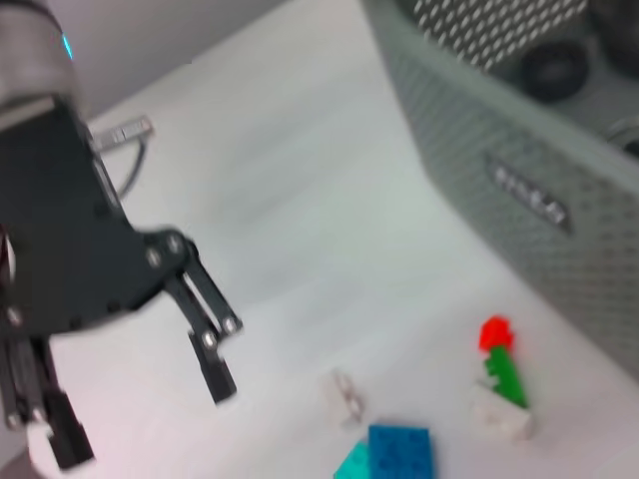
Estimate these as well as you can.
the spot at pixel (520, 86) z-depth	44.6 centimeters.
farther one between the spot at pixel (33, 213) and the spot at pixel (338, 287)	The spot at pixel (338, 287).
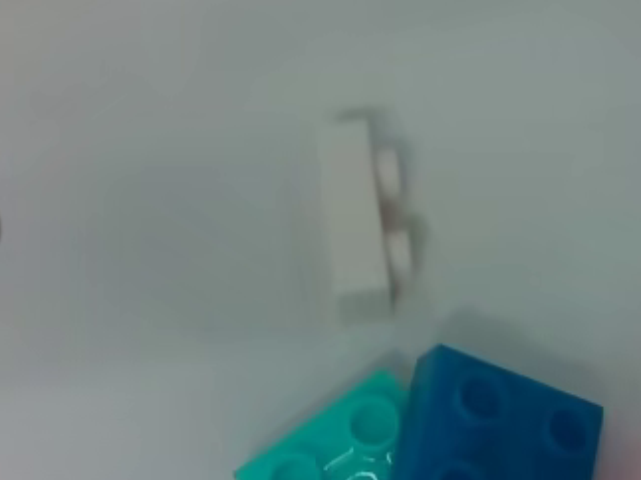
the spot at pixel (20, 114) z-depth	23.4 centimeters.
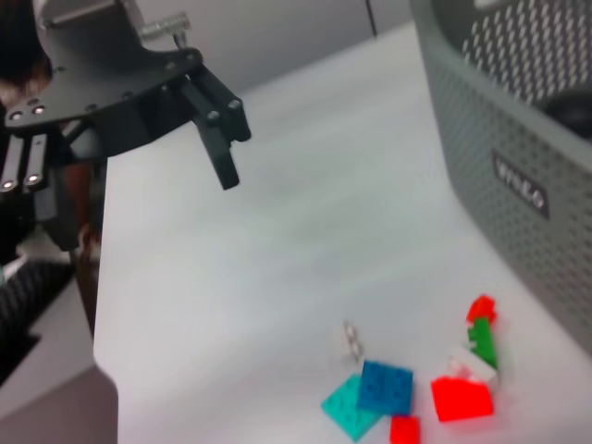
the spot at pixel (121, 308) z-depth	50.8 centimeters.
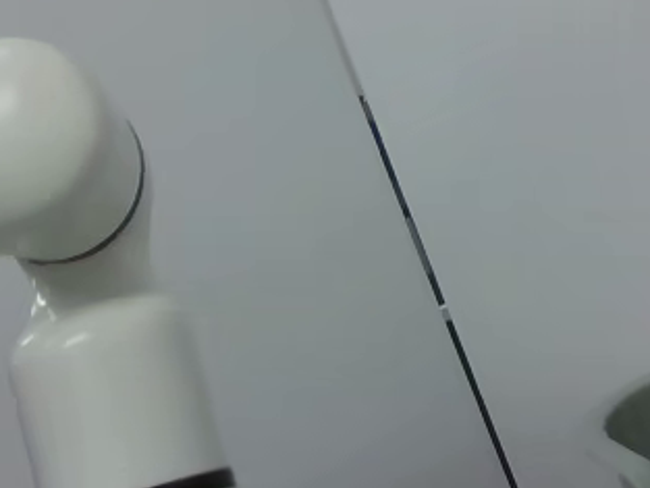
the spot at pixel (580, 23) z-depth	88.2 centimeters.
